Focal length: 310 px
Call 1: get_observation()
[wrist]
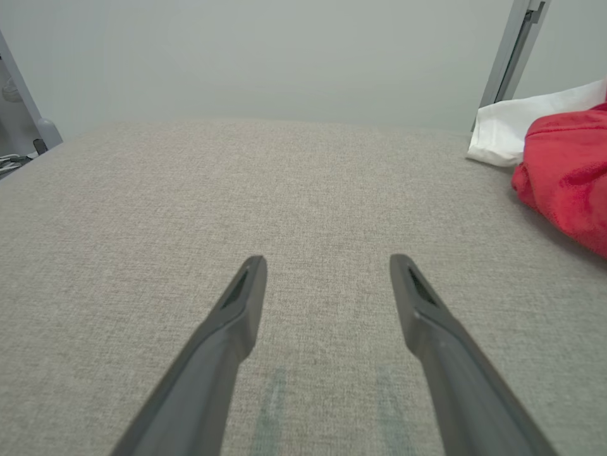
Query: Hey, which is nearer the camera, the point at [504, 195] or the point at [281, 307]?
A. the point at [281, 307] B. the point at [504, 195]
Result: A
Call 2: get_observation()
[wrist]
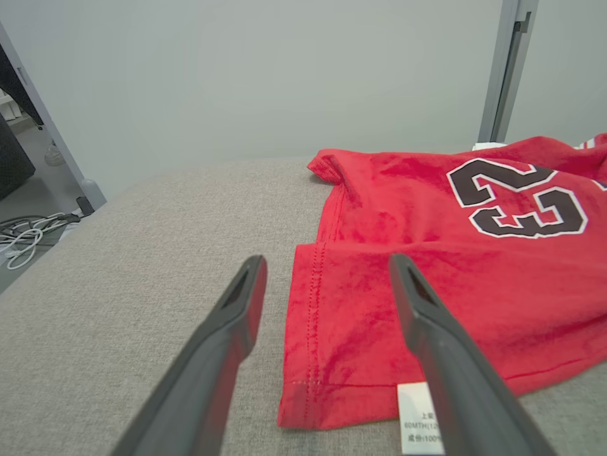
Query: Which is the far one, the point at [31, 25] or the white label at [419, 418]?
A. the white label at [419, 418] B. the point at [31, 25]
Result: B
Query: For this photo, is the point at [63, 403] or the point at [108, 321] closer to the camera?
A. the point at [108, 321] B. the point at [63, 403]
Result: B
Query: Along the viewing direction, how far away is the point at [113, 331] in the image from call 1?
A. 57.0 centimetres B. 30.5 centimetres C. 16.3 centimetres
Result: C
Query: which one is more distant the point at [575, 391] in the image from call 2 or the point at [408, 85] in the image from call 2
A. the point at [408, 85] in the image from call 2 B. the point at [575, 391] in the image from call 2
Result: A
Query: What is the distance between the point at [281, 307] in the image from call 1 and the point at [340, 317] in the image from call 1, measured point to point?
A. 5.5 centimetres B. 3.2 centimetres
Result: B
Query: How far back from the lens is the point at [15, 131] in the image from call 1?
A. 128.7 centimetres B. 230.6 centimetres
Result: A
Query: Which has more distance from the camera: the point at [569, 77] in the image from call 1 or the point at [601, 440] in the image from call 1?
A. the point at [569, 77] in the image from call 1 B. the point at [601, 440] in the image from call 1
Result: A
